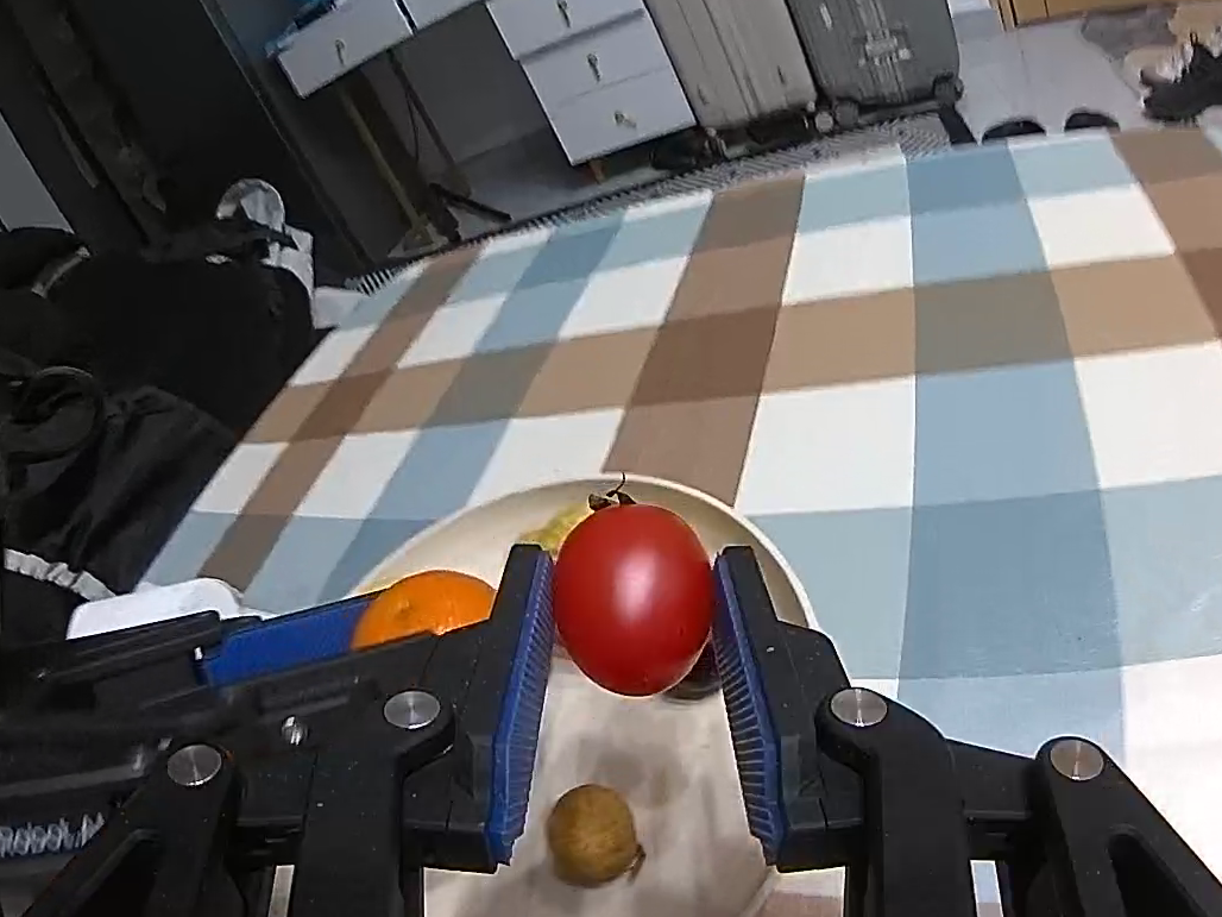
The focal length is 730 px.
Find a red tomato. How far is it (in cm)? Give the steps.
Position in the image: (631, 571)
Edge pixels: (626, 504), (641, 695)
Span in pixels = √((641 − 626)² + (695 − 504)²) = 192 px
Real span ≈ 3.3 cm
Depth = focal length × real span / span in pixels = 730 × 3.3 / 192 = 12.5 cm
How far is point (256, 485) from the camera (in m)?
0.436
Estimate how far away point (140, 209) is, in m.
2.171
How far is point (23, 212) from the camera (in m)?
2.122
